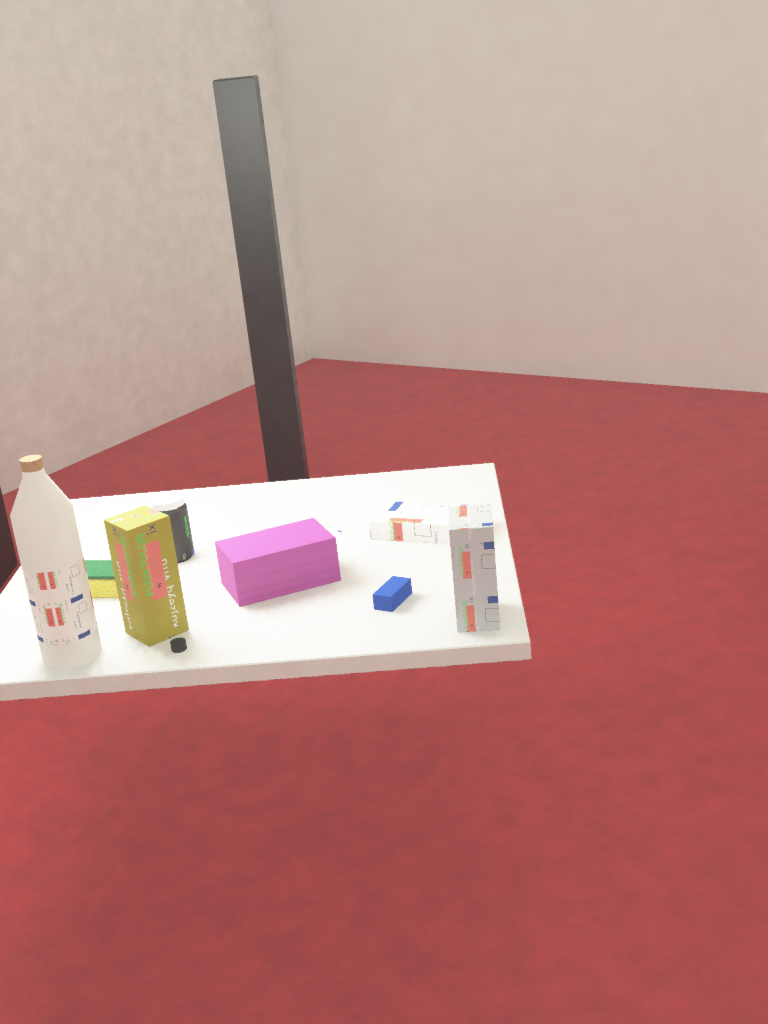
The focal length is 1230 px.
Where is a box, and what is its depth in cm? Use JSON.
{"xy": [277, 561], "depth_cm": 193.8}
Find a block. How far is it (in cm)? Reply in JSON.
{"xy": [392, 593], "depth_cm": 187.0}
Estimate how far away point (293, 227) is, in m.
5.629
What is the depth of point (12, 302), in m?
4.384
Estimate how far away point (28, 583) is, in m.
1.763
